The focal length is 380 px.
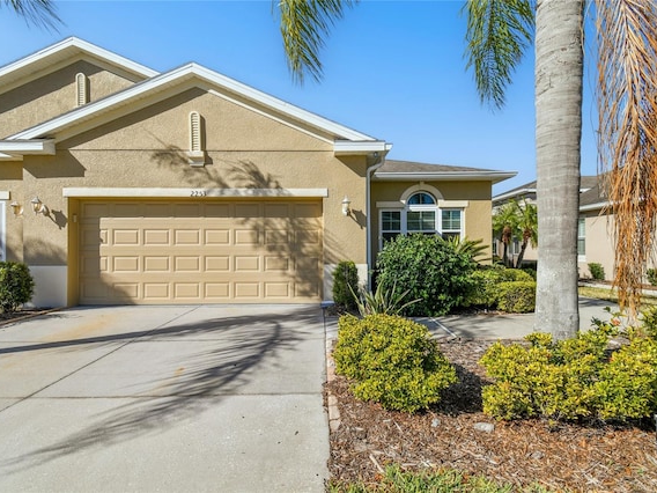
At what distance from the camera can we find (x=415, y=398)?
11.2ft

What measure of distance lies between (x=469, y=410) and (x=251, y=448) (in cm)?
202

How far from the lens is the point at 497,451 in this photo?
2.96 m

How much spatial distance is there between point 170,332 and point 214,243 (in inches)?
128

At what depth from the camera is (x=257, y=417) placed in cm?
362

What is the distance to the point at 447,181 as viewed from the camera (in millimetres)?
12630

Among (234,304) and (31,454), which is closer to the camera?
(31,454)

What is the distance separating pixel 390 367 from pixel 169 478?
1.98 meters

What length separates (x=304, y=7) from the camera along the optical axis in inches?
214

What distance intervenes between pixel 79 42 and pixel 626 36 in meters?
13.6

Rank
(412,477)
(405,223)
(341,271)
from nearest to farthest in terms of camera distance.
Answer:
(412,477)
(341,271)
(405,223)

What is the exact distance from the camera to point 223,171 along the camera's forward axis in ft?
30.8

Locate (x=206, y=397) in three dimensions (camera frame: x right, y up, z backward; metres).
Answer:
(-1.31, -1.62, -4.06)

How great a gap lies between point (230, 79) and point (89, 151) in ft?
12.7

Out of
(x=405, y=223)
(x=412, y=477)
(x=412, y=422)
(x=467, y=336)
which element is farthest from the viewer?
(x=405, y=223)

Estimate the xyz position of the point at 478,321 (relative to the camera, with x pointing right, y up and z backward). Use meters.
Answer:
(2.94, -1.47, -7.59)

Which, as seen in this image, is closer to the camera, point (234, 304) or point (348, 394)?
point (348, 394)

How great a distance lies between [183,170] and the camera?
9.33 metres

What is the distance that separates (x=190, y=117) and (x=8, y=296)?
572 centimetres

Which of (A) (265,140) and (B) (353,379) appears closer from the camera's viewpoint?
(B) (353,379)

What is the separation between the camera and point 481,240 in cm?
1207

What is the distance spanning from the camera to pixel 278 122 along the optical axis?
9.43 m

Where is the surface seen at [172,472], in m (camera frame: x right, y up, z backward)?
(-1.15, -1.67, -2.79)
